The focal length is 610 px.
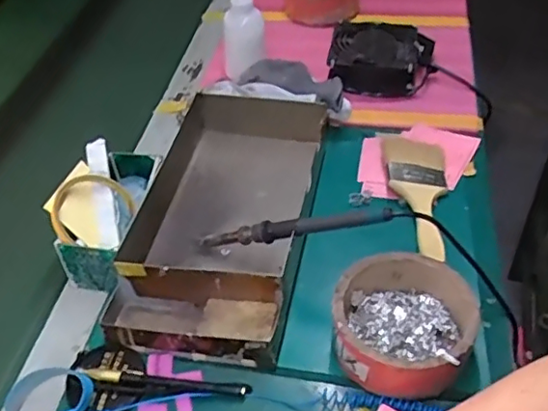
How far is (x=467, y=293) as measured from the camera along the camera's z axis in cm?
53.0

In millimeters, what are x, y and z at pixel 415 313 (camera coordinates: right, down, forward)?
(133, 101, 571)

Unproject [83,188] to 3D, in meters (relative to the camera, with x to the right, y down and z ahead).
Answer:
(-0.197, -0.017, 0.628)

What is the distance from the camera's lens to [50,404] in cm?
52.5

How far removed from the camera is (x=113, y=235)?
24.39 inches

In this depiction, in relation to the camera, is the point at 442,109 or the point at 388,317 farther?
the point at 442,109

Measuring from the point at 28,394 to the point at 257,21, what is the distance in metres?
0.535

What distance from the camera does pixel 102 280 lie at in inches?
23.81

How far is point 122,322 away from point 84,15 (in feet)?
2.152

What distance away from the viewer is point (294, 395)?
0.530 m

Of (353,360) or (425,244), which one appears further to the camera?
(425,244)

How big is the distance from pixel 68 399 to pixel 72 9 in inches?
29.80

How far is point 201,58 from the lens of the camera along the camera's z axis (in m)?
0.907

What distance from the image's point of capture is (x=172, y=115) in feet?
2.665

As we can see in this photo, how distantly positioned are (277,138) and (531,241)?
2.667 ft

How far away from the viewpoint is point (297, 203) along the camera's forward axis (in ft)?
2.111

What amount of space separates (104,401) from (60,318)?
0.120 metres

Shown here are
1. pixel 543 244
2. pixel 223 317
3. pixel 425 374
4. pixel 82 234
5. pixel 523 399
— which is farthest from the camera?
pixel 543 244

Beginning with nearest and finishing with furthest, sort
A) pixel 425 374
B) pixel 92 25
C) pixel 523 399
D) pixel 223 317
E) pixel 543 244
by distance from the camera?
pixel 523 399
pixel 425 374
pixel 223 317
pixel 92 25
pixel 543 244

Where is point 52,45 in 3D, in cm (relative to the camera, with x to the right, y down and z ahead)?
(-35.3, -25.4, 96.7)

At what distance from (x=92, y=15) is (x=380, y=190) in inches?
24.70

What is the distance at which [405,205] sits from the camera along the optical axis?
67.8 centimetres

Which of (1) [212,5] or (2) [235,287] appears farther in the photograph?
(1) [212,5]
